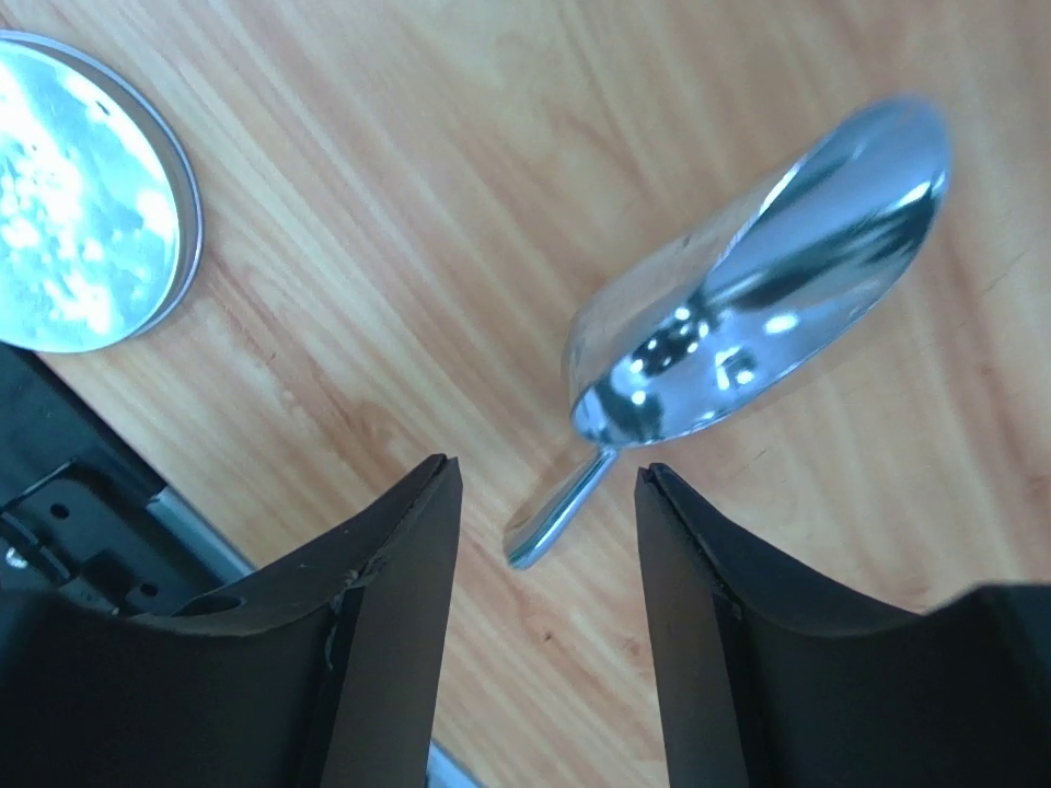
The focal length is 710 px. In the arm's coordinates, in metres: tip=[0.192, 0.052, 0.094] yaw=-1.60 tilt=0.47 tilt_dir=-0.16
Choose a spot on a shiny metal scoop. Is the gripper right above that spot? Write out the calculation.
Shiny metal scoop: pixel (818, 228)
Going straight down, the gripper lands at: (531, 341)
Gap right in the image: about 0.069 m
Gap up in the image: about 0.043 m
Image right, in the arm's axes = (cos(yaw), sin(yaw)) = (cos(-1.60), sin(-1.60)) = (-0.029, -1.000)
Image up, in the arm's axes = (-sin(yaw), cos(yaw)) = (1.000, -0.029)
Move = gap right * image right + gap up * image up = 0.069 * (-0.029, -1.000) + 0.043 * (1.000, -0.029) = (0.041, -0.070) m
New position = tip + move = (0.192, 0.052) + (0.041, -0.070) = (0.233, -0.018) m
Length of the move = sqrt(0.041^2 + (-0.070)^2) = 0.081 m
Lined up (within 0.02 m)? 0.081 >= 0.02, so no
